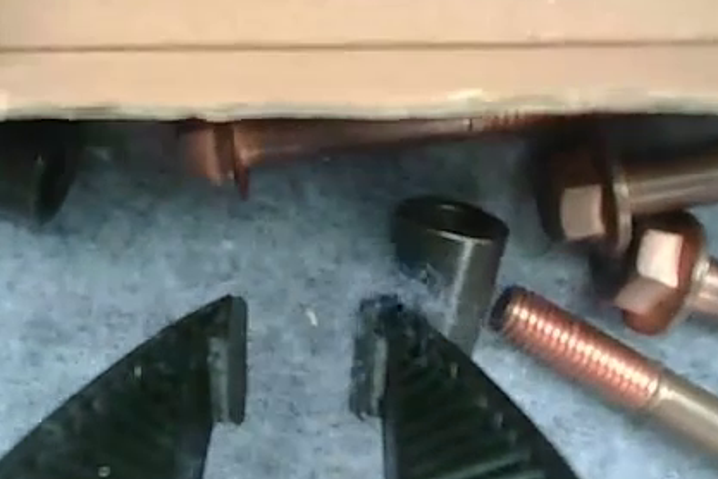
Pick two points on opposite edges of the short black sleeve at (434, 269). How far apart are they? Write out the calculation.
Physical span ≈ 1.6 cm
Opposite edges: (398, 261), (495, 284)
Span in pixels = √((495 − 398)² + (284 − 261)²) = 100 px
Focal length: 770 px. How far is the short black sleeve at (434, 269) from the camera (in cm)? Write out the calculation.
Distance = focal length × physical span / span in pixels = 770 × 1.6 / 100 = 12.3 cm
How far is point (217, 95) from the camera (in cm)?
8.4
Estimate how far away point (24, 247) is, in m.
0.139
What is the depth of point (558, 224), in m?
0.117
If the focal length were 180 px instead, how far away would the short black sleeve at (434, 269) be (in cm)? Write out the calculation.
Distance = focal length × physical span / span in pixels = 180 × 1.6 / 100 = 2.9 cm
